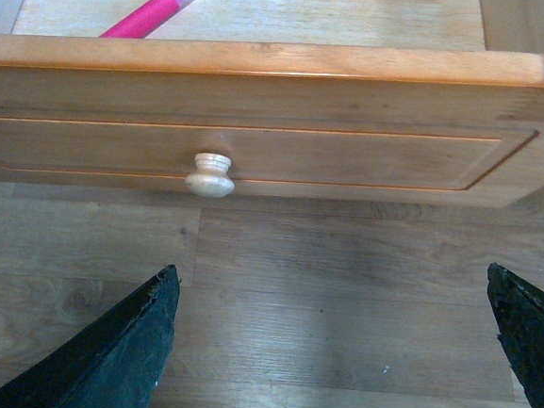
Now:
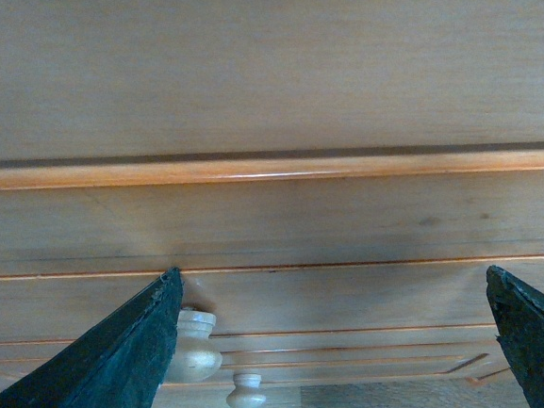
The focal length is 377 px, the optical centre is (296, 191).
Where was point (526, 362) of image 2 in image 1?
on the gripper
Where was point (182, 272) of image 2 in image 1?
moved
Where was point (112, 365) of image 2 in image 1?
on the gripper
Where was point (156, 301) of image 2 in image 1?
on the gripper
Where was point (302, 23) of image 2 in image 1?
out of view
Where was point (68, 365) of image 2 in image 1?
on the gripper
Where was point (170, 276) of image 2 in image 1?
on the gripper
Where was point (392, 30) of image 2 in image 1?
out of view
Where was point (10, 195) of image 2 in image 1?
out of view
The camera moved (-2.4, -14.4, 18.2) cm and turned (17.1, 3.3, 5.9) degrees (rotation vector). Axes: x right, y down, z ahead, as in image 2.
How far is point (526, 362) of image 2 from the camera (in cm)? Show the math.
In image 1: it moves with the camera, so can't triangulate
Estimated depth ≈ 8.3 cm
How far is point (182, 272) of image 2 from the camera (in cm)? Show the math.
In image 1: it moved, so can't triangulate
Estimated depth ≈ 10.1 cm
